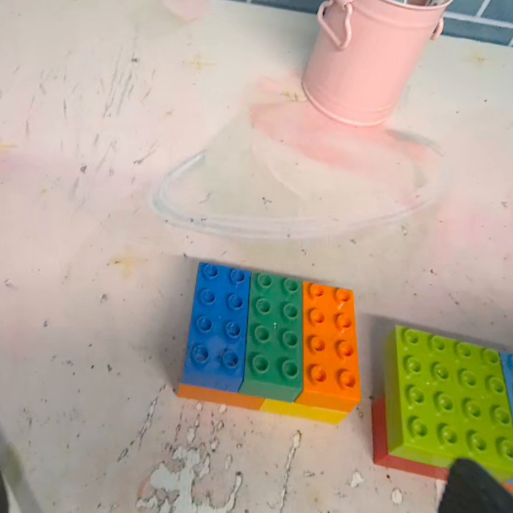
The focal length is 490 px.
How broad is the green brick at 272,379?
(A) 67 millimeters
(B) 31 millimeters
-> (B) 31 millimeters
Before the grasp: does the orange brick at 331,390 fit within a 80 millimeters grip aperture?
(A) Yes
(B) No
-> (A) Yes
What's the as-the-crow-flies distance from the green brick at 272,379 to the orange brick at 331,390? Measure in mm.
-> 32 millimeters
